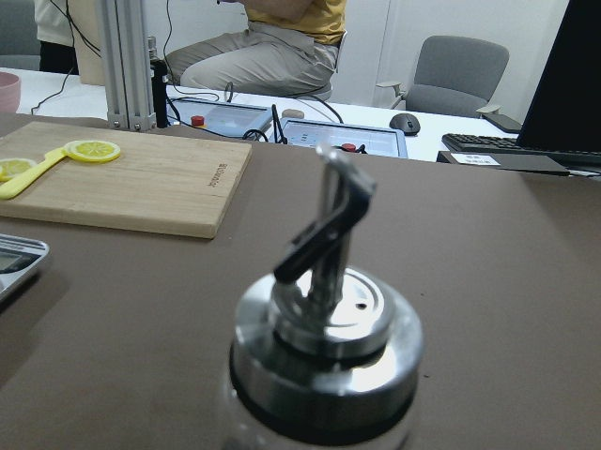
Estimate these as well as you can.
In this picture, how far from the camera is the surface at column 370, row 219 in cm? Roughly 50.6 centimeters from the viewpoint.
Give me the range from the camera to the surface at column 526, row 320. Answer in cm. Close to 37.6 centimeters.
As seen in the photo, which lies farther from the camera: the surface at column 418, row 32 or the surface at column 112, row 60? It would be the surface at column 418, row 32.
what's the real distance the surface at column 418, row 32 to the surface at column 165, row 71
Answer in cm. approx 195.9 centimeters
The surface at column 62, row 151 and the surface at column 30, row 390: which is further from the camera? The surface at column 62, row 151, by depth.
